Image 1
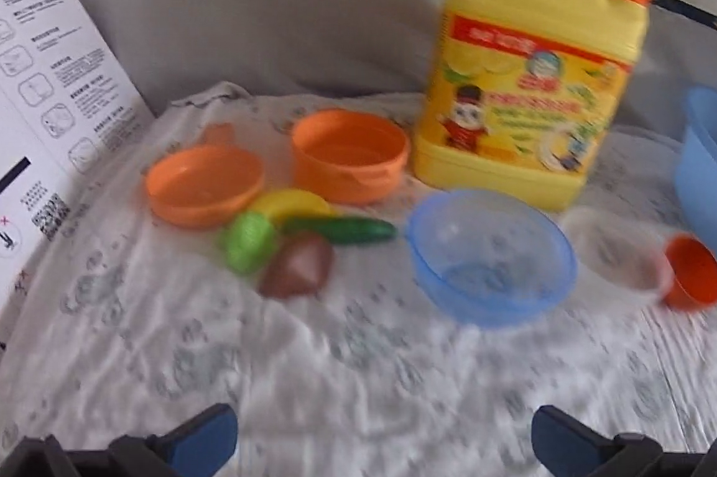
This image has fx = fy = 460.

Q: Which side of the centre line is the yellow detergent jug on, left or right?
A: right
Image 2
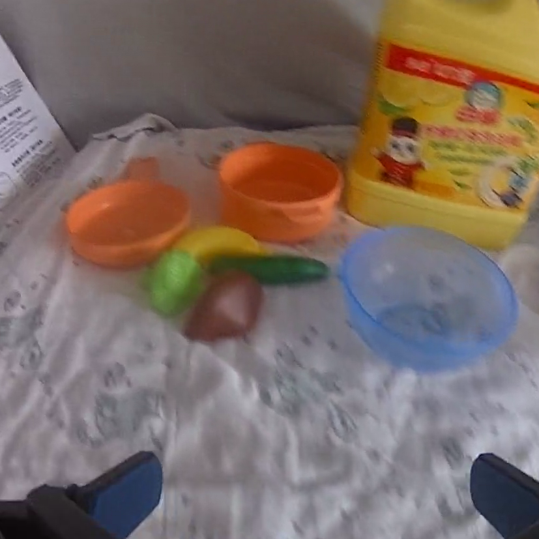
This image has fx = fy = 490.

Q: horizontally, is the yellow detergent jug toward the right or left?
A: right
